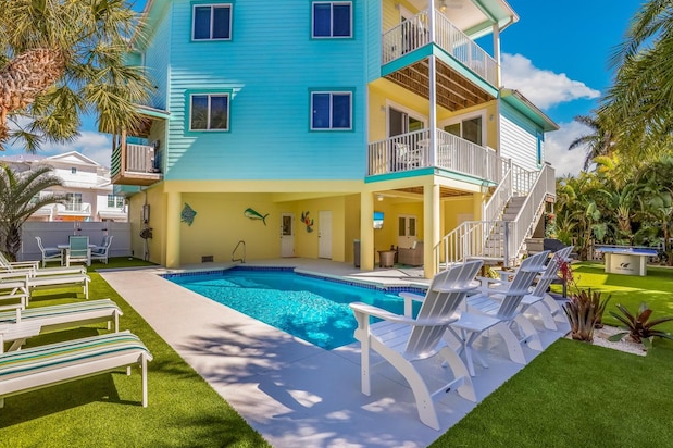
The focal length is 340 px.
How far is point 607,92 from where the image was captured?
798 cm

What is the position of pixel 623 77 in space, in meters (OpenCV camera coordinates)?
(6.36, -3.24, 7.58)

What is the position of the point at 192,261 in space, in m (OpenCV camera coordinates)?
(-6.32, 1.65, 14.90)

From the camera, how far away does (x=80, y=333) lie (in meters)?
5.29

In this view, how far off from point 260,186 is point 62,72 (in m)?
6.44

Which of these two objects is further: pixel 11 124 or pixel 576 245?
pixel 576 245

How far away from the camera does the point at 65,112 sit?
8886 mm

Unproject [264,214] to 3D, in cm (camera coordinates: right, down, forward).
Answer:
(-359, -46, 1694)

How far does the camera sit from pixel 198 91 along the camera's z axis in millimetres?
12731

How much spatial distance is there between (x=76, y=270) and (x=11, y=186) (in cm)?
795

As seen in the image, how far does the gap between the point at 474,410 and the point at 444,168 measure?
833 centimetres

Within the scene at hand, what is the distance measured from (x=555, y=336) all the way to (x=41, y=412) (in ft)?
21.0

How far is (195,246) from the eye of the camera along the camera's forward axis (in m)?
15.0

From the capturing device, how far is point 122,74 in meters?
8.79

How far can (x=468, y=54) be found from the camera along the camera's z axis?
13.0 meters

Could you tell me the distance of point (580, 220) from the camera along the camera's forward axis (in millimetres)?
17307

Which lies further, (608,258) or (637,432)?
(608,258)

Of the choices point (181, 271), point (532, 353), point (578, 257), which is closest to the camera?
point (532, 353)

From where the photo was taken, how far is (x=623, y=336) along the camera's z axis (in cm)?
518

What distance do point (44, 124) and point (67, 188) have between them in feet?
96.0

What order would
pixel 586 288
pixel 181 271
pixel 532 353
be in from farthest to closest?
pixel 181 271 → pixel 586 288 → pixel 532 353

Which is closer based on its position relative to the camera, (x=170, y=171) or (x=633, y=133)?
(x=633, y=133)

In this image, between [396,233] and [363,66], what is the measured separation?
7837mm
